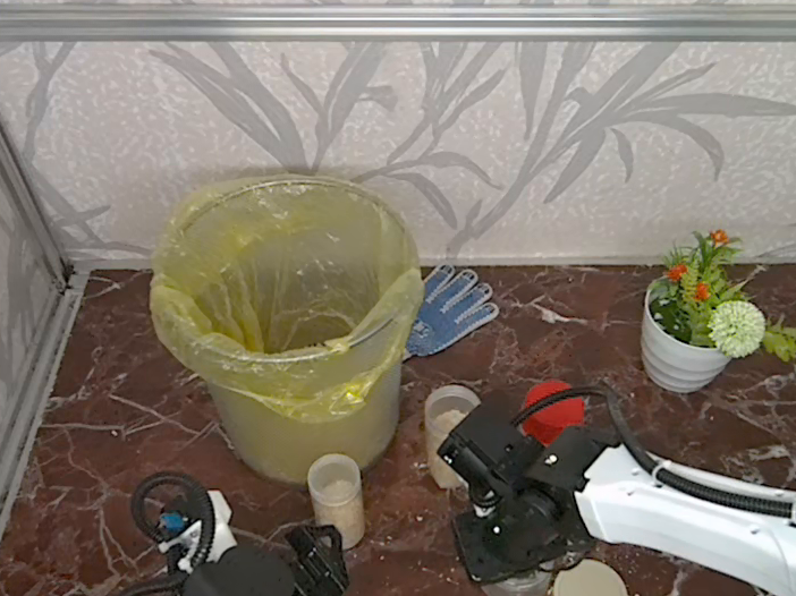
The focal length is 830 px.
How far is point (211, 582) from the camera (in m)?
0.556
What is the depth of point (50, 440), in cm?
104.8
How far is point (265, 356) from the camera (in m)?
0.765
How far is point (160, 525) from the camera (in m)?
0.666
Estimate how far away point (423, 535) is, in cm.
96.1
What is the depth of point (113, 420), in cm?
106.4
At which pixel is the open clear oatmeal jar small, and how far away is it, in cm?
(337, 476), 88.3 cm
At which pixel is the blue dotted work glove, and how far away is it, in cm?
(456, 304), 118.5 cm
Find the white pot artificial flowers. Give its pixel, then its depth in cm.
(694, 315), 98.3 cm
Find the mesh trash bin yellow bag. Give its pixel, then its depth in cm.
(296, 305), 103.5 cm
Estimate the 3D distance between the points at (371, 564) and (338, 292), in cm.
32.7
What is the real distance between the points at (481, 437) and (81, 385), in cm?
63.3
